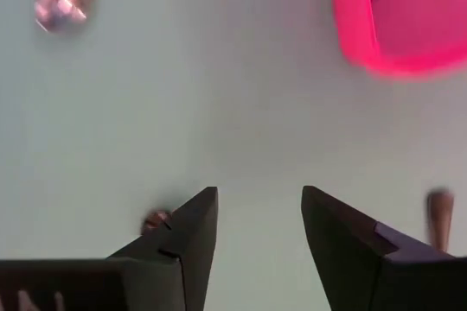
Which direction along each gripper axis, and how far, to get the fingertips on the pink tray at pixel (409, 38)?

Right 9.8 cm / up 6.4 cm / forward 10.0 cm

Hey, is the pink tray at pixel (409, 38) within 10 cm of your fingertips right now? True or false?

False

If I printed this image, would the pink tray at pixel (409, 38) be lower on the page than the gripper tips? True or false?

False

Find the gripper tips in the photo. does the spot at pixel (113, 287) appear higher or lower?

Lower

